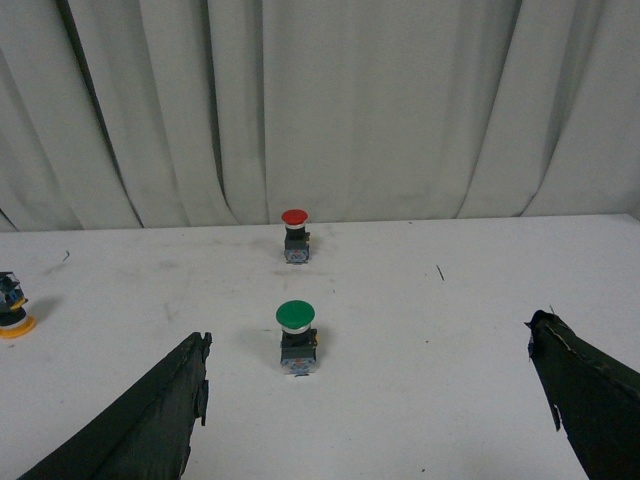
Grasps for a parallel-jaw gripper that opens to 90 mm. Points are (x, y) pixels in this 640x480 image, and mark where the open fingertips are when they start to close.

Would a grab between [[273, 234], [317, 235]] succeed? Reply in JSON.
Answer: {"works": true}

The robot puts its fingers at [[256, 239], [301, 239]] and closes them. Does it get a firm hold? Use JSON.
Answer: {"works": false, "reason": "finger_hits_object"}

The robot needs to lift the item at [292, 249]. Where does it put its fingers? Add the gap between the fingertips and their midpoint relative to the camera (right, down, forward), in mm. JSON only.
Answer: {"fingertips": [[276, 233], [315, 233]], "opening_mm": 57, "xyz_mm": [-37, -18, 592]}

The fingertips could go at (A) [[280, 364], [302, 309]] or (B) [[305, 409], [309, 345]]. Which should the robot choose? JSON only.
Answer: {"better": "A", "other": "finger_hits_object"}

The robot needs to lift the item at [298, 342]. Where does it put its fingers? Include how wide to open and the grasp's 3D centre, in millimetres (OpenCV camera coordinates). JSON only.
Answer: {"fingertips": [[268, 335], [326, 335]], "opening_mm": 59, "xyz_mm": [-24, 92, 405]}

